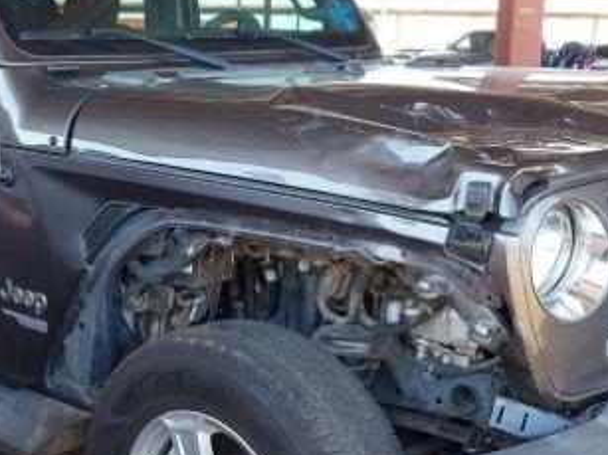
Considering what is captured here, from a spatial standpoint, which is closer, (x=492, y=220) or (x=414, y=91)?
(x=492, y=220)

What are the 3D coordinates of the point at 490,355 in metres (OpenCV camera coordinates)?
(0.42, 0.29, 2.35)

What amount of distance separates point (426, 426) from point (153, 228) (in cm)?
84

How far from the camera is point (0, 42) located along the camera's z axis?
9.88 feet

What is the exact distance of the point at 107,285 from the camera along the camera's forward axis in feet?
9.18

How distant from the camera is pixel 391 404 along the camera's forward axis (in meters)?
2.59

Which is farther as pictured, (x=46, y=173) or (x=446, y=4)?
(x=446, y=4)

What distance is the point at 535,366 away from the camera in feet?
7.20

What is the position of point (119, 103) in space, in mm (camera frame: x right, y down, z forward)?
(-489, -328, 2723)

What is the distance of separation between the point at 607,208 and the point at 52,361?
161cm

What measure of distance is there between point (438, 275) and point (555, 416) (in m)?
0.40

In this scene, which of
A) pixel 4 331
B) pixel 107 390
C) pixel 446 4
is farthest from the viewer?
pixel 446 4

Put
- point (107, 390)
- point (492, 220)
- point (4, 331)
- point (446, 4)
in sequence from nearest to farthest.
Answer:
point (492, 220), point (107, 390), point (4, 331), point (446, 4)

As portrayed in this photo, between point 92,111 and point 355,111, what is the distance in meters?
0.76

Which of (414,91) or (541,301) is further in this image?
(414,91)

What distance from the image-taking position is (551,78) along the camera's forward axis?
3.20 meters

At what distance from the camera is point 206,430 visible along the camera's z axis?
2.42 meters

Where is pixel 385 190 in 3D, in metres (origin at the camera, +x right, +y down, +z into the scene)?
(0.17, -0.08, 2.19)

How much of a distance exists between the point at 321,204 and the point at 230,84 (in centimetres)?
84

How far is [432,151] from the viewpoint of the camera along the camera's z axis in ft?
7.17

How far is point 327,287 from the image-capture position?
2.56 m

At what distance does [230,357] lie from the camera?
2311 millimetres

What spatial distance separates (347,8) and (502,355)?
2.34m
